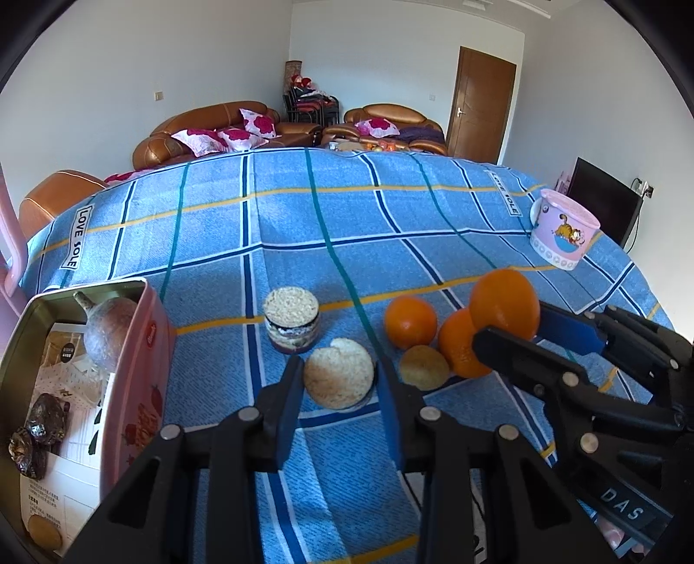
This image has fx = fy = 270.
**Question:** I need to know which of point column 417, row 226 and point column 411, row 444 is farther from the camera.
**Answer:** point column 417, row 226

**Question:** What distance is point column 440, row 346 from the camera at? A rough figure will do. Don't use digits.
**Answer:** fifteen centimetres

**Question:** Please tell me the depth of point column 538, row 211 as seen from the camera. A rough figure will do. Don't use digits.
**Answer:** thirty-one centimetres

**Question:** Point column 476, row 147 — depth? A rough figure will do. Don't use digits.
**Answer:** three hundred twenty-two centimetres

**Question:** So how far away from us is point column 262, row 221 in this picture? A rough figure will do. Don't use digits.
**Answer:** twenty-five centimetres

